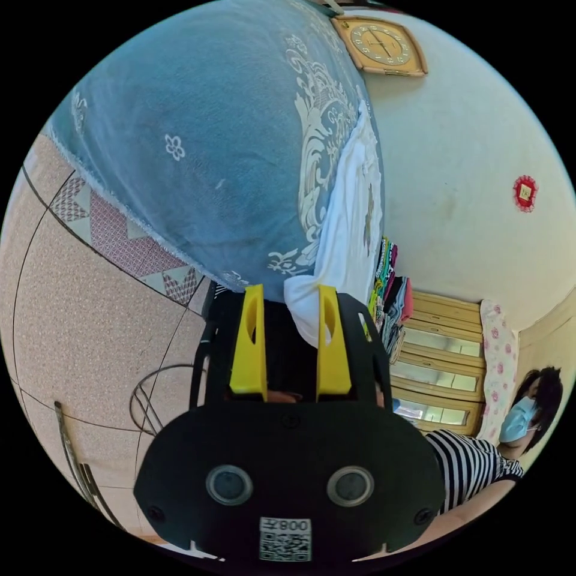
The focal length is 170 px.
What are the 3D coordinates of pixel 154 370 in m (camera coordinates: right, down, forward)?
(-0.562, 0.321, 0.513)

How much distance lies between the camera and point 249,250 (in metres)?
0.188

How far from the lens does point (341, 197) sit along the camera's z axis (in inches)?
7.98

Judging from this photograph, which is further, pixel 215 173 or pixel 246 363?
pixel 215 173

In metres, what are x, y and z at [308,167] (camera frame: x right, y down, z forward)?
(0.017, -0.120, 0.135)

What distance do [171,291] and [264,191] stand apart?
613 mm

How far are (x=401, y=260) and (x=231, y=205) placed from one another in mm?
1816

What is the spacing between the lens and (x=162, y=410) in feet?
1.783

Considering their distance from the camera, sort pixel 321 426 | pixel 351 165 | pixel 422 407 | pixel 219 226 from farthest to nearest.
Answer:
pixel 422 407 > pixel 351 165 > pixel 219 226 > pixel 321 426

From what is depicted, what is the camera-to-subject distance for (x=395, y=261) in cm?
111.9

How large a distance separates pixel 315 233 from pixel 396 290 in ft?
5.249

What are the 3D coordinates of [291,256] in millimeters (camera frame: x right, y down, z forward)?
(1, -41, 191)

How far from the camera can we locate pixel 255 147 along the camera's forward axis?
93mm

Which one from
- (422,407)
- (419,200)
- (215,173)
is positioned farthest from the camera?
(422,407)

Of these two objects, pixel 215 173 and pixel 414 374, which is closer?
pixel 215 173

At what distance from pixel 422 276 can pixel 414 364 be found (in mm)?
984

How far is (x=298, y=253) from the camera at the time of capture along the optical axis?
18.9cm

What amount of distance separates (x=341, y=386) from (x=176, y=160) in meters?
0.179

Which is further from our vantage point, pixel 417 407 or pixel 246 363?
pixel 417 407

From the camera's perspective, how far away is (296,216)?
0.152m

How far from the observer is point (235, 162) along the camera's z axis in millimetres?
96

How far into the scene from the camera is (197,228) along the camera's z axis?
0.185m

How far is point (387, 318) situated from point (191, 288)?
1478 millimetres
